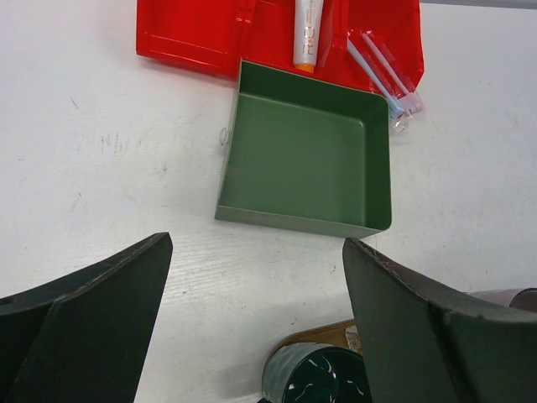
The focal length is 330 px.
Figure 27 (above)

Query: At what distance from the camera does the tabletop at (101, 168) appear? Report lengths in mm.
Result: 374
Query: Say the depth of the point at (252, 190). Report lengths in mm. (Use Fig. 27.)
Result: 408
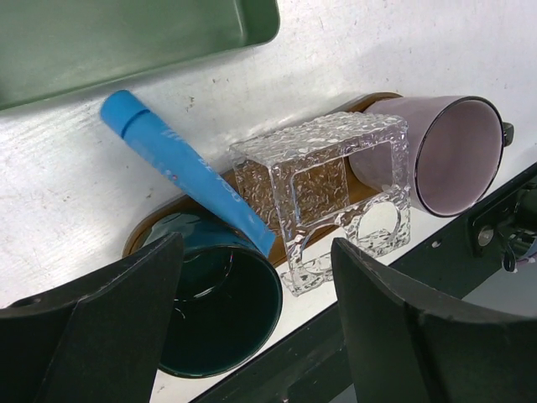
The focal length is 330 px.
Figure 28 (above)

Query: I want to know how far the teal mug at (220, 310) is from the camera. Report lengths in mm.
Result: 255
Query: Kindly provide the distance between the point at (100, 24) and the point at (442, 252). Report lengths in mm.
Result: 449
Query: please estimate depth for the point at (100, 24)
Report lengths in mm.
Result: 223
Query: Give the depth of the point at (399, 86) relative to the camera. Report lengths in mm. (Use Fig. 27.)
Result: 438
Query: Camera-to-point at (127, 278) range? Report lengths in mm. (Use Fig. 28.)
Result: 94
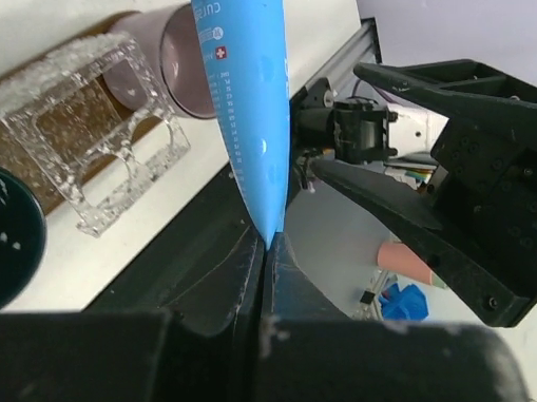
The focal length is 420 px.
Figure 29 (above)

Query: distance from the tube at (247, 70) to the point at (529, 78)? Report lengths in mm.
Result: 738
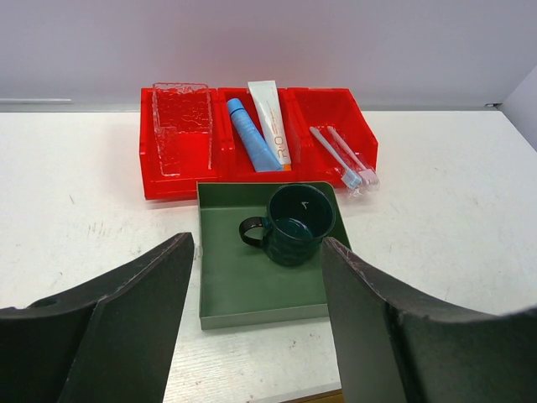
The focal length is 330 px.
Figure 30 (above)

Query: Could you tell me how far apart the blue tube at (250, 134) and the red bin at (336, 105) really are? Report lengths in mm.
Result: 185
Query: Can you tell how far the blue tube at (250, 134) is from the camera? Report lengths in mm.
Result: 531
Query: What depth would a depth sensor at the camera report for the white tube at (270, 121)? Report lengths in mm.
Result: 538
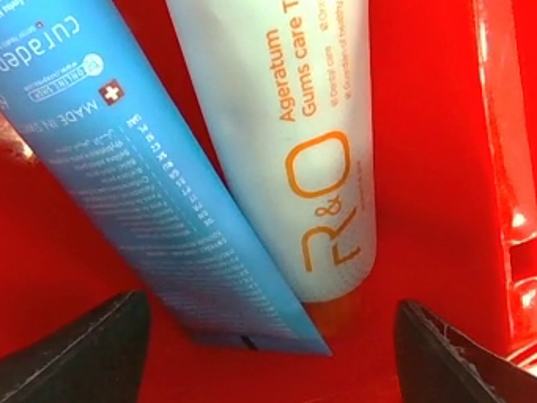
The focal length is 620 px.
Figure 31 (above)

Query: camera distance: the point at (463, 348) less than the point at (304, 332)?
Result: Yes.
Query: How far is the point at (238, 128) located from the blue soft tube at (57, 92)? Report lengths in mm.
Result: 34
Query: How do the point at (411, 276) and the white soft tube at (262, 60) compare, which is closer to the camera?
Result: white soft tube at (262, 60)
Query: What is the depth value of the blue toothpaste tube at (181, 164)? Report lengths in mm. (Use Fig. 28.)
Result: 218
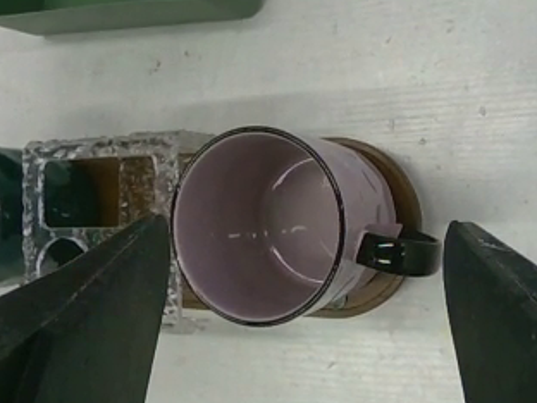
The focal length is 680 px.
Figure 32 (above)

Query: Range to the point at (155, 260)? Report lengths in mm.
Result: 142
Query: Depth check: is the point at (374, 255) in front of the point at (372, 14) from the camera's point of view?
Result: Yes.
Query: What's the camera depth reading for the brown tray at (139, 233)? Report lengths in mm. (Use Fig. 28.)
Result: 247
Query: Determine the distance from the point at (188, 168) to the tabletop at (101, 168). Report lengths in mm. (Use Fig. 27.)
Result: 99
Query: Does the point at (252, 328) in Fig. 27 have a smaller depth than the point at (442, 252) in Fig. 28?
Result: Yes.
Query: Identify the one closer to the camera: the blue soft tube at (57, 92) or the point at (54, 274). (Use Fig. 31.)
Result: blue soft tube at (57, 92)
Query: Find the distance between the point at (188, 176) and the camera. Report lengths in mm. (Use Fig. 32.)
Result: 320
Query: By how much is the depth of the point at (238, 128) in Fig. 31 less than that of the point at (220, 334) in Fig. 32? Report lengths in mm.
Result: 322
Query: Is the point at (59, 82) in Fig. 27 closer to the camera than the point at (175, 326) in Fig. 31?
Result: No.
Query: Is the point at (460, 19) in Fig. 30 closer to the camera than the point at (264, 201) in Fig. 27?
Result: No.
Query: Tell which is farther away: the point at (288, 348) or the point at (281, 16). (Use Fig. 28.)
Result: point at (288, 348)
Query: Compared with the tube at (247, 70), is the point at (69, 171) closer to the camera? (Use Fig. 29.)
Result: No.
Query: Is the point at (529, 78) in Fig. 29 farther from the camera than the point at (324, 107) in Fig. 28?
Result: Yes.
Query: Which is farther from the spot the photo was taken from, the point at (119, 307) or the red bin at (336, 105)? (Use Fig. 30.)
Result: red bin at (336, 105)
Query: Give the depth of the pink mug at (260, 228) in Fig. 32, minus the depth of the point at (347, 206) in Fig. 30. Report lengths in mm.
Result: -159
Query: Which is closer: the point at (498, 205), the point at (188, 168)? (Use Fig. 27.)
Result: point at (188, 168)
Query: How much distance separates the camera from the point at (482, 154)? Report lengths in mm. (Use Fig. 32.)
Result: 368
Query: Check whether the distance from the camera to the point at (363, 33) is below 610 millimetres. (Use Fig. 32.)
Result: Yes.
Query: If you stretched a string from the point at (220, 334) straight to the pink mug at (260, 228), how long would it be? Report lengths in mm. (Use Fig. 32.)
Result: 96
